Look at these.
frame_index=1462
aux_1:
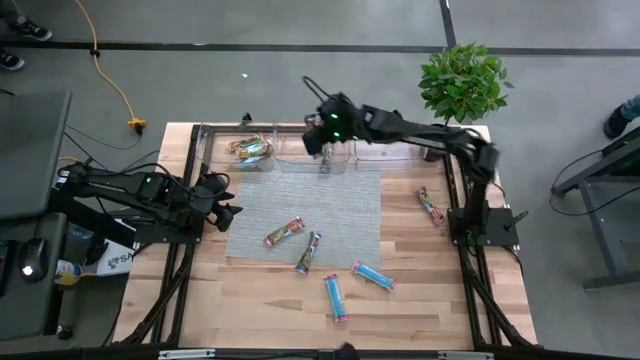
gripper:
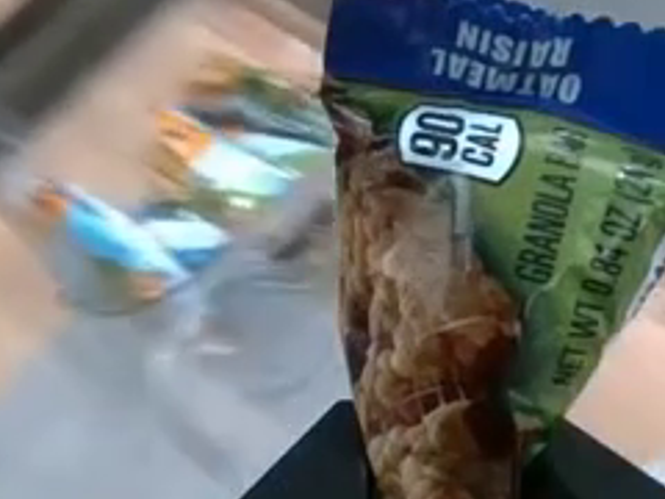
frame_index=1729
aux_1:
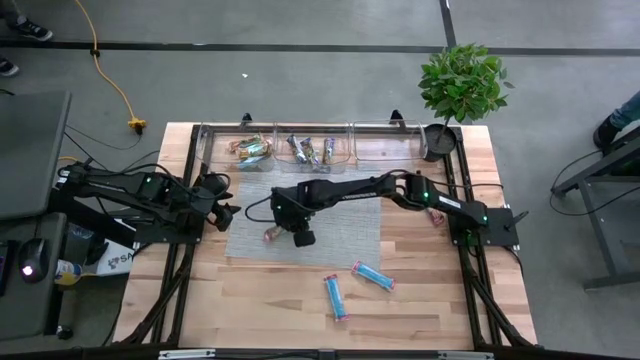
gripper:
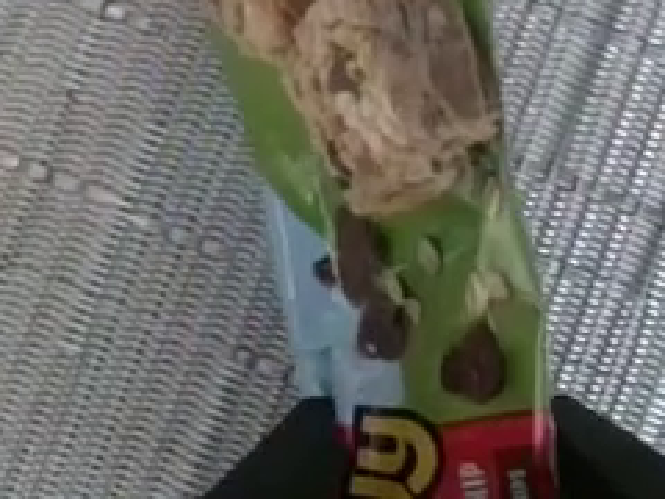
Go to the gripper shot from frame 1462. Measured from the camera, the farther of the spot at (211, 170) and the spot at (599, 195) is the spot at (211, 170).
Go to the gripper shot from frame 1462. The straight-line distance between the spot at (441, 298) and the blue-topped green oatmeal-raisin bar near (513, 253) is 0.8 centimeters.
